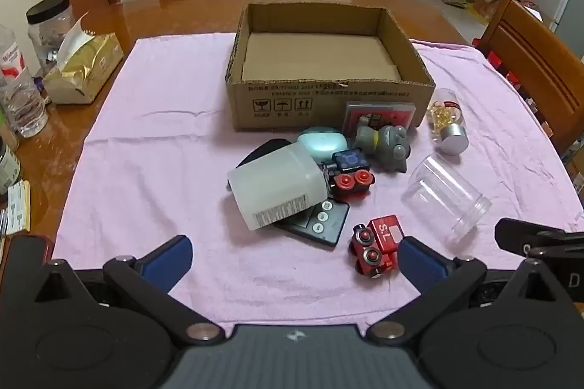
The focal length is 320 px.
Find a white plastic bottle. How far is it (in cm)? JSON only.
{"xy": [276, 186], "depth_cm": 28.6}
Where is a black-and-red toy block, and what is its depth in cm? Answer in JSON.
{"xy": [348, 175], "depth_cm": 32.0}
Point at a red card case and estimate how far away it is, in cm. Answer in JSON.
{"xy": [379, 116], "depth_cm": 36.6}
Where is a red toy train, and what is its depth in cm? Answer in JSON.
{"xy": [377, 250], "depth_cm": 27.1}
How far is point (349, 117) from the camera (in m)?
0.364
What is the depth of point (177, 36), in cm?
53.4
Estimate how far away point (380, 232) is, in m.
0.282
